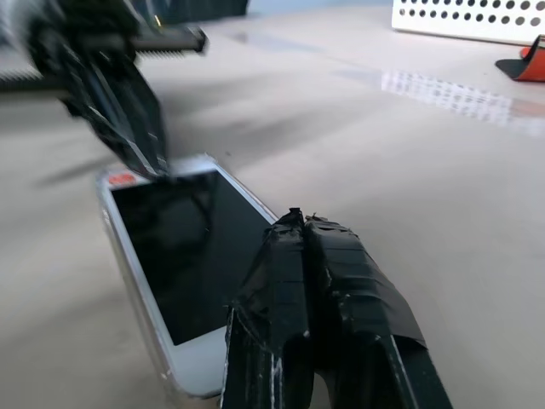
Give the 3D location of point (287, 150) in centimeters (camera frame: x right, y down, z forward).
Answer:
(1.1, -3.2, 20.1)

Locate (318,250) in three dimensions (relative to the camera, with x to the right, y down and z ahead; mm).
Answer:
(11, 10, 75)

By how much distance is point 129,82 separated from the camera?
0.512 ft

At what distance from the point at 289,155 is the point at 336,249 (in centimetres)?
12.7

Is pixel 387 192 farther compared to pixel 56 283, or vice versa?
pixel 387 192

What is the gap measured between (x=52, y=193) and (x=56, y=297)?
0.070 meters

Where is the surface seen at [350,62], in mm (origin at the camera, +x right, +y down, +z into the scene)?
(86, -150, 353)

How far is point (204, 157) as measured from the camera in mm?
184

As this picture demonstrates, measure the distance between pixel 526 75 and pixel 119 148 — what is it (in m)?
0.341

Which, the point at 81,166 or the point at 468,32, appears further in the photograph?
the point at 468,32

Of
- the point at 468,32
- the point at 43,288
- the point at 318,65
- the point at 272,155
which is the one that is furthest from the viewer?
the point at 468,32

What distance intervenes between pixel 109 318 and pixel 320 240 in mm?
76

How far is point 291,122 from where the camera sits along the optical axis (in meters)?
0.232

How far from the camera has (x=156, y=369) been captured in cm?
9.3

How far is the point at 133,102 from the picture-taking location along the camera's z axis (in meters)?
0.151

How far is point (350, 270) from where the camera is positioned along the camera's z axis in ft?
0.221

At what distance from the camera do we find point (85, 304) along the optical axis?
11.3 cm

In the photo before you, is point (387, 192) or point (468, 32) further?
point (468, 32)

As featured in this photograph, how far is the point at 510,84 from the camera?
0.961ft

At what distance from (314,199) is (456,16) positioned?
44.2cm

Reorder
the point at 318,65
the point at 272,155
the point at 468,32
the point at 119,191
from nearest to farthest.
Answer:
the point at 119,191 < the point at 272,155 < the point at 318,65 < the point at 468,32

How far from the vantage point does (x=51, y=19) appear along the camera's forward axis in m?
0.150

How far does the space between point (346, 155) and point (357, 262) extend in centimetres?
13.4
